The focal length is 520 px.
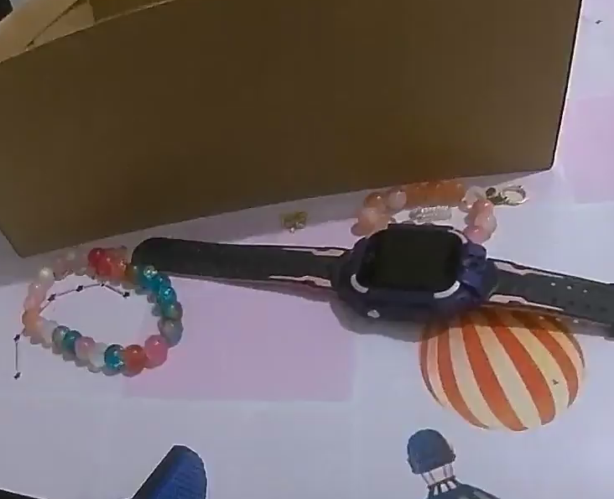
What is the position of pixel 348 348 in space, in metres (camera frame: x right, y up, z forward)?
(0.015, -0.036, 0.188)

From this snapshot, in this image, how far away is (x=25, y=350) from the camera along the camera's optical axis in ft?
0.724

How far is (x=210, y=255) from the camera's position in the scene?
0.233 m

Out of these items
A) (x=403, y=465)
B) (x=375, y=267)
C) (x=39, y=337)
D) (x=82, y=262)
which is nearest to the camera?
(x=403, y=465)

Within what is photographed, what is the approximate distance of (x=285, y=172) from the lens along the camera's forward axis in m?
0.239

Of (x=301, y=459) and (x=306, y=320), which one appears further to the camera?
(x=306, y=320)

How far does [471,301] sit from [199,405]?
4.21 inches

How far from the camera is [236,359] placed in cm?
19.4

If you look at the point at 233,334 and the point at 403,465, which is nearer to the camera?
the point at 403,465

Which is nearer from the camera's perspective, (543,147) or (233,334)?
(233,334)

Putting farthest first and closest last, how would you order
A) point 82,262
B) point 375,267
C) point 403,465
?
point 82,262
point 375,267
point 403,465

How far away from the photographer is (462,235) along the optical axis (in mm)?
193

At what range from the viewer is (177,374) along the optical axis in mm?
195

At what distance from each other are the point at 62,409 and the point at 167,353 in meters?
0.054

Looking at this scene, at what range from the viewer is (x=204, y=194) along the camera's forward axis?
9.70 inches

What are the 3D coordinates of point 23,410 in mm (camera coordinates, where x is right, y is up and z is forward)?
(-129, -65, 197)

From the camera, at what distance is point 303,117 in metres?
0.217

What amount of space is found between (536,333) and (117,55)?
7.71 inches

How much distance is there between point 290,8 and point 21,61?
0.115m

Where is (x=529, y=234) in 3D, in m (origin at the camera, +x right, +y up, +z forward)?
(0.095, 0.008, 0.209)

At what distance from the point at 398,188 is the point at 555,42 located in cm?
10.1

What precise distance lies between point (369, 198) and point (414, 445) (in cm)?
11.6

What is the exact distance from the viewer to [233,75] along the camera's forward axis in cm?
19.9
